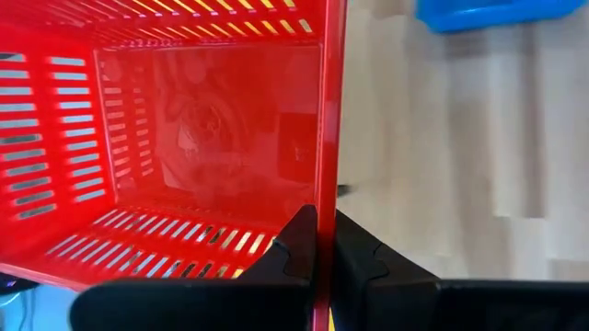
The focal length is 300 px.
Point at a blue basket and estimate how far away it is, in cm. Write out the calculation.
Location: (451, 15)
Edge pixels: (417, 16), (562, 16)
Span in pixels = 562 - 417 = 145 px
Actual span ~ 14.4 cm
Distance from the camera = focal length * actual span / span in pixels = 300 * 14.4 / 145 = 29.8 cm
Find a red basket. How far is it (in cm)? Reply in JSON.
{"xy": [170, 96], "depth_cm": 22.8}
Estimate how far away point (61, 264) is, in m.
0.178
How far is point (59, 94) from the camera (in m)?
0.212
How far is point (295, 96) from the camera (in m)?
0.198
